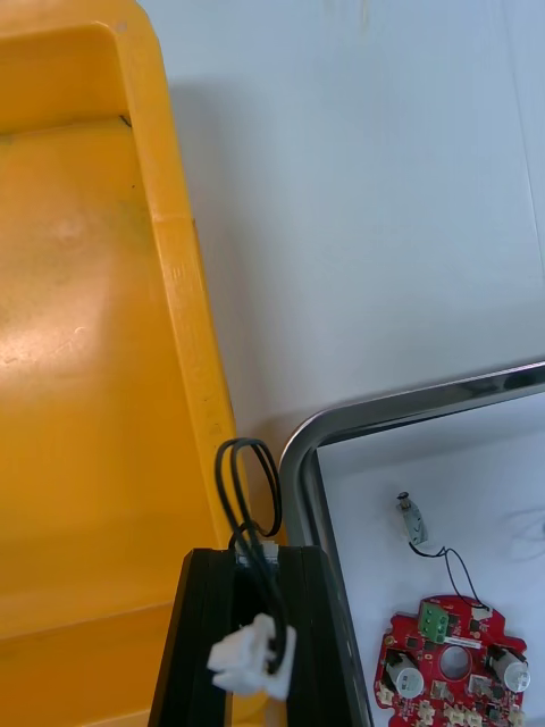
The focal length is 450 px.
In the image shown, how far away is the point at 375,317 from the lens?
9.93 inches

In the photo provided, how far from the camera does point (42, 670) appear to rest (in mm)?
224

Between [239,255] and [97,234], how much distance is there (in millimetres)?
77

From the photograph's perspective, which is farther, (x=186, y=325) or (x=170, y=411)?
(x=170, y=411)

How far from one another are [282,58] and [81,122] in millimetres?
113

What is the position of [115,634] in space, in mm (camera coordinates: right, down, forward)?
(-80, 153, 240)

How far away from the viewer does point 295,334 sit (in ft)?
0.821

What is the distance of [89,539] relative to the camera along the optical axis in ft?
0.815

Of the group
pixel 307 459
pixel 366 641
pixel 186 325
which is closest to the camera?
pixel 186 325

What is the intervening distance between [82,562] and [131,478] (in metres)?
0.056

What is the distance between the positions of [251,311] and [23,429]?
0.141m

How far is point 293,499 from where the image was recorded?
0.745ft

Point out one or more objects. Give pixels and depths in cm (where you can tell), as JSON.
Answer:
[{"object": "metal tray", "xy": [298, 456], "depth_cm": 22.4}, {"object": "black cable", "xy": [246, 492]}]

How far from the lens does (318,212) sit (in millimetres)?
247

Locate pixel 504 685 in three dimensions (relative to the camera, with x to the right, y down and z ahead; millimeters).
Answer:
(135, 185, 246)

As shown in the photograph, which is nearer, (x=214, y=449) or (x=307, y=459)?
(x=214, y=449)

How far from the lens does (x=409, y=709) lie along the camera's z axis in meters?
0.252

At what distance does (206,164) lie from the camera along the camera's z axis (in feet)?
0.791
